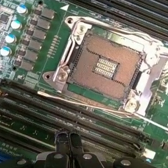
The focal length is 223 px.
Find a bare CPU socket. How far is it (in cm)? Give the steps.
Pixel: (106, 64)
Opposite edges: (77, 56), (134, 78)
Span in the image = √((134 − 77)² + (78 − 56)²) = 61 px
Real span ≈ 5.7 cm
Depth = focal length × real span / span in the image = 223 × 5.7 / 61 = 20.8 cm
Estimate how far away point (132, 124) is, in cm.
20.9
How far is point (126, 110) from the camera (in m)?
0.204
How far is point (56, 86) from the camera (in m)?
0.208
